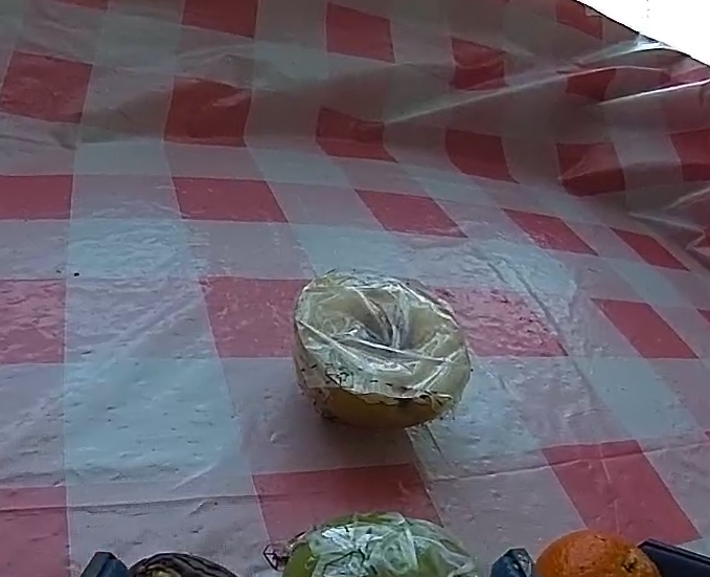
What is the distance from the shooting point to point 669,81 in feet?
1.829

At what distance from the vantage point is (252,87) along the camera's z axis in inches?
17.48

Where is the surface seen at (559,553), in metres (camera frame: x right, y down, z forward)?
(0.058, 0.070, 0.160)

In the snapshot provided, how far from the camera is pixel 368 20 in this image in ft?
1.679

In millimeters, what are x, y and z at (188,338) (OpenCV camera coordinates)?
(-63, 18, 239)

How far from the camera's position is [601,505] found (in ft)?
0.721

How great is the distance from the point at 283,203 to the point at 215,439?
0.619 ft

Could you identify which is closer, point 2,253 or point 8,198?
point 2,253

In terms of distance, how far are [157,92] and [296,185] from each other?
0.397ft

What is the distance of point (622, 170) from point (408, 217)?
0.266m

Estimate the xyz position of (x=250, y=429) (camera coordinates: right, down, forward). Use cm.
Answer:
(-3.4, 4.6, 20.6)

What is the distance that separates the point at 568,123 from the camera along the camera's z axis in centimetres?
55.6

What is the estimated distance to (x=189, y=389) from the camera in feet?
0.706

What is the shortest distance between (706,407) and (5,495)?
323 millimetres

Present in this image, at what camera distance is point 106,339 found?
8.89 inches

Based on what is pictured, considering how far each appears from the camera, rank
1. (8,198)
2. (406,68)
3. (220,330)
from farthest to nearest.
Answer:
(406,68), (8,198), (220,330)

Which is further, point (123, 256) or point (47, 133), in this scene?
point (47, 133)

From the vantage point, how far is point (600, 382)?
29.1cm

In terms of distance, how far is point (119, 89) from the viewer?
0.396m

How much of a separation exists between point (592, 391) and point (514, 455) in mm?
75

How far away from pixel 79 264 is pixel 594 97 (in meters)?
0.481

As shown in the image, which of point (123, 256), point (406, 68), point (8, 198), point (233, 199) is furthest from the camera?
point (406, 68)
